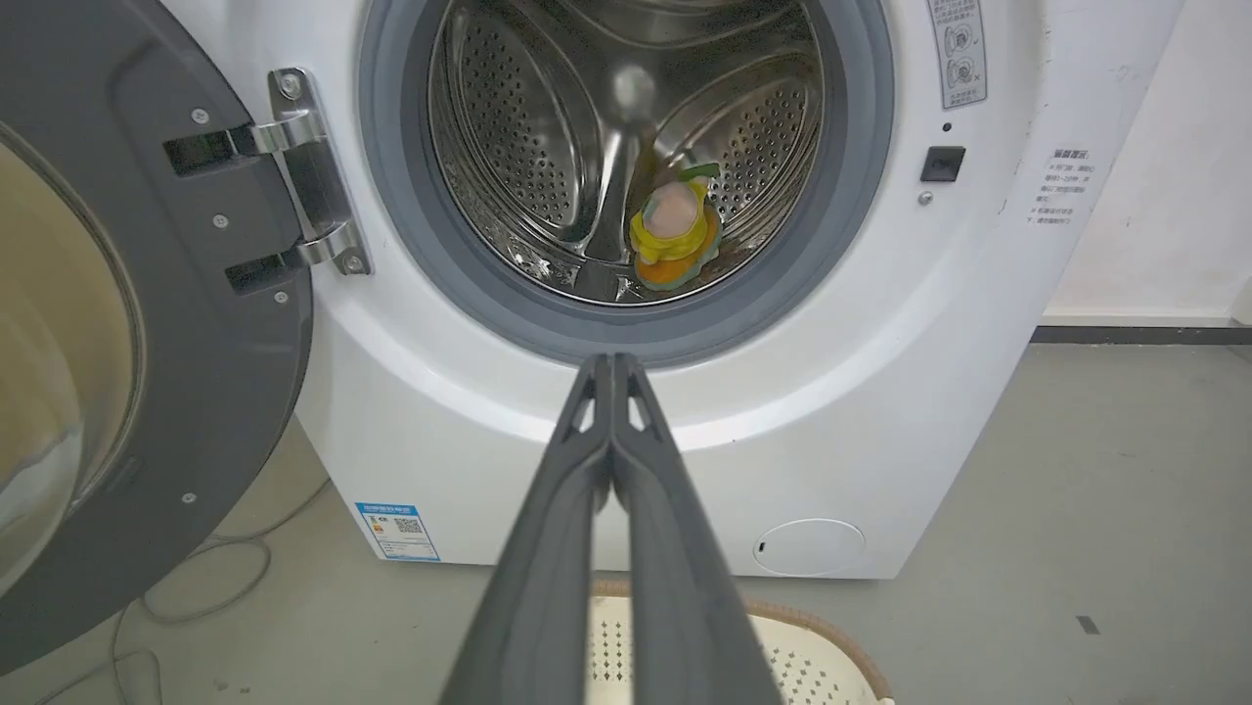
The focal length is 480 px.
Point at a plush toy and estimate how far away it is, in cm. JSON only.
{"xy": [676, 226], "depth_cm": 62.1}
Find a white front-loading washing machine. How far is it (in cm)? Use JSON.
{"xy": [424, 260], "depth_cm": 36.0}
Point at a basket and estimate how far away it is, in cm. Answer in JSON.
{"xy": [827, 674], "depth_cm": 38.4}
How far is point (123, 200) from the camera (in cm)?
23.8
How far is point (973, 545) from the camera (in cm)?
59.5
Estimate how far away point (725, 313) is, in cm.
38.2
